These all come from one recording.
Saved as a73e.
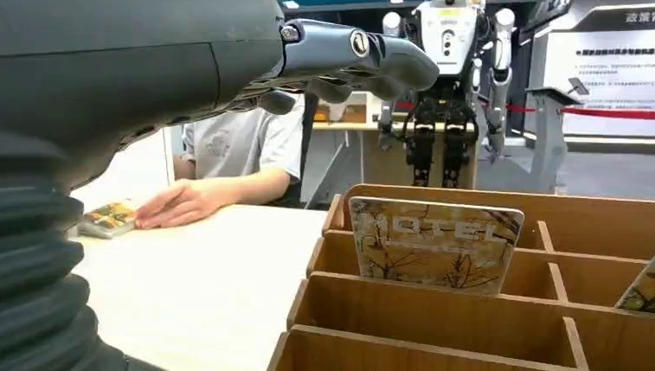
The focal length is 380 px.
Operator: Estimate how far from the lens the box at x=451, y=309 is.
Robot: 13.3 centimetres
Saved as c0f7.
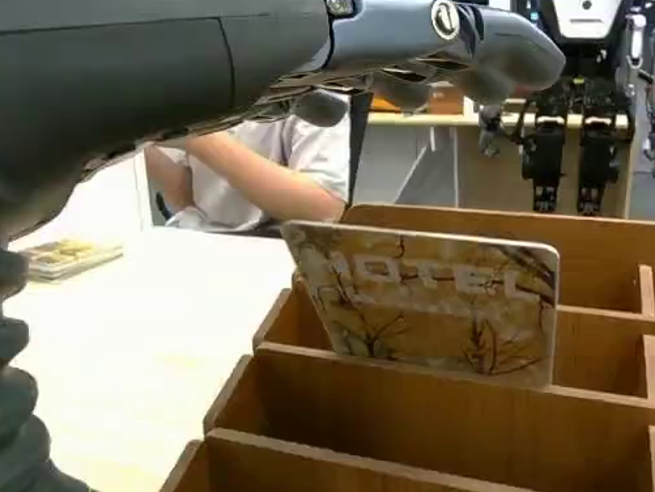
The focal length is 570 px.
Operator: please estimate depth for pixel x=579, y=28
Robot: 157.3 centimetres
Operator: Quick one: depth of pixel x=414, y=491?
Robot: 10.6 centimetres
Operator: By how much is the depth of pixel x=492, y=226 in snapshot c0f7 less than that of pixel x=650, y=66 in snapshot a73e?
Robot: 363.1 centimetres
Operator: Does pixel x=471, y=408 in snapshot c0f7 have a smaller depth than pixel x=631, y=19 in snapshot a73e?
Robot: yes
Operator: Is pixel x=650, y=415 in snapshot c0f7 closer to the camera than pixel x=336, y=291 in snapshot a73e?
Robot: yes
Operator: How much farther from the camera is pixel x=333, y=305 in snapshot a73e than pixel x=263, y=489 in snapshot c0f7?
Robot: 2.5 centimetres
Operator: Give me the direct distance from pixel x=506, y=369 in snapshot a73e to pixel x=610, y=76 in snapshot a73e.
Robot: 482.8 centimetres
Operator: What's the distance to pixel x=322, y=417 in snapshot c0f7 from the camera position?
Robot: 13.8 centimetres
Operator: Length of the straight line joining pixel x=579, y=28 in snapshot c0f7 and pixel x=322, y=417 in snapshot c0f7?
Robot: 175.4 centimetres
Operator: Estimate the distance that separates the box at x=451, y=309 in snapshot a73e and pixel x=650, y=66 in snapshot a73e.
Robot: 506.6 centimetres
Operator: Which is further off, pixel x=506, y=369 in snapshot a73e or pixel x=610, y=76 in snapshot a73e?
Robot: pixel x=610, y=76 in snapshot a73e
